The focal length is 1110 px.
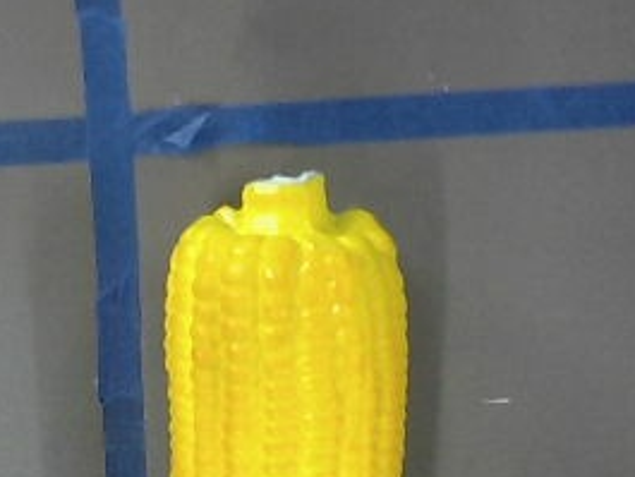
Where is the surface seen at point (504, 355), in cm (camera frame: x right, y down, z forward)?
(4.4, 2.8, 27.4)

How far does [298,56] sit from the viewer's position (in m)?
0.253

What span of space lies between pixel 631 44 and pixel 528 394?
3.28 inches

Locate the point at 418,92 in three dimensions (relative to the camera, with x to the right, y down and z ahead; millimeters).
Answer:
(22, -32, 259)

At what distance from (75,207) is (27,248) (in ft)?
0.048

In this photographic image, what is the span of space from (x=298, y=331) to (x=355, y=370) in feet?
0.049

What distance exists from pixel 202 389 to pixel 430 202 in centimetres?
7.4

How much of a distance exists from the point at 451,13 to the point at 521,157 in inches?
1.43

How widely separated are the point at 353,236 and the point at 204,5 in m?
0.062

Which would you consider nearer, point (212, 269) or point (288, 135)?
point (212, 269)

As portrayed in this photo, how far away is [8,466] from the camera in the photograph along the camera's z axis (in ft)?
0.845

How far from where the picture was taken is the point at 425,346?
0.271 meters

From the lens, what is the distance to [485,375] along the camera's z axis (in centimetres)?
27.5

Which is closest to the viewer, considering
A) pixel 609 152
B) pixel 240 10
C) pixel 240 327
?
pixel 240 327

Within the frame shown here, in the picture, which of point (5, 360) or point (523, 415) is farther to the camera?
point (523, 415)

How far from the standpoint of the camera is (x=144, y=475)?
26.4 cm

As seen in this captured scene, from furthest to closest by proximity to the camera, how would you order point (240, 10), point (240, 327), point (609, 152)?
point (609, 152), point (240, 10), point (240, 327)

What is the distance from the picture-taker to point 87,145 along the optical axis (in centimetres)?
24.8

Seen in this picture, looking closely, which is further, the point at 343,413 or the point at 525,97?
the point at 525,97

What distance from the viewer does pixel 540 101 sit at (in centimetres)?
26.5

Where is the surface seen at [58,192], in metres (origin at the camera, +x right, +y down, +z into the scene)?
(-0.058, -0.011, 0.249)

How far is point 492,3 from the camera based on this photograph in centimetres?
25.9

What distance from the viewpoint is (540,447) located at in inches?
11.04
